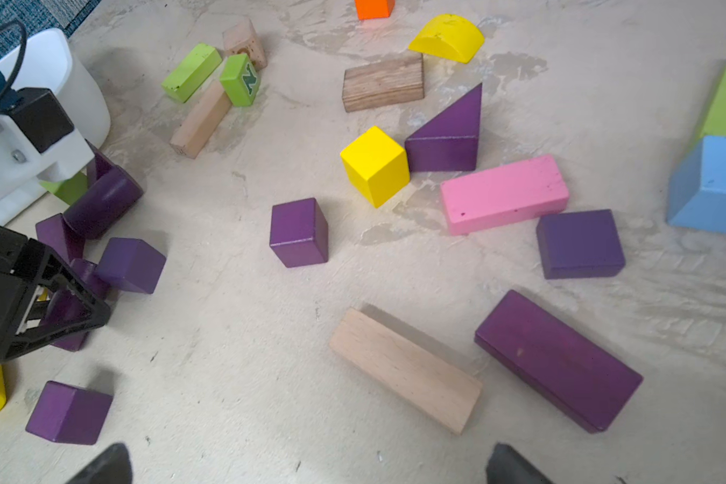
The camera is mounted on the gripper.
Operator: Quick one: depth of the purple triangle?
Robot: Roughly 21.5 cm.
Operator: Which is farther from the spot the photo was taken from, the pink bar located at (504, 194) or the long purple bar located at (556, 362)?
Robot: The pink bar.
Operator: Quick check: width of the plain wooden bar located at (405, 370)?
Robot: Around 2.5 cm across.
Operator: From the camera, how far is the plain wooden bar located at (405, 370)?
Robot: It's 18.1 cm away.
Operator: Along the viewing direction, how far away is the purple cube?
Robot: Approximately 21.9 cm.
